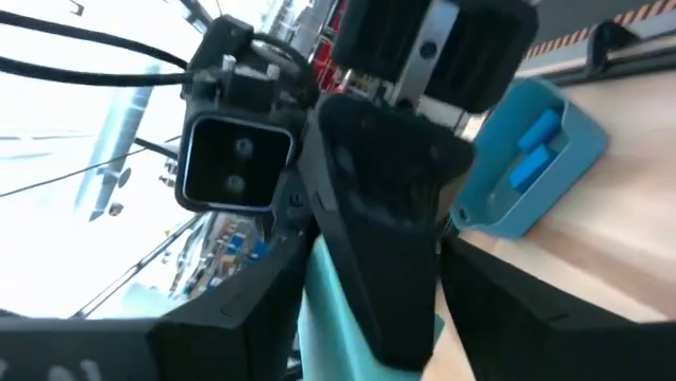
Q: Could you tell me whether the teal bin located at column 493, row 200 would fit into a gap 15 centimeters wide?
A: no
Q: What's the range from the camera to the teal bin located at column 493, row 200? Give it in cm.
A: 53.4 centimeters
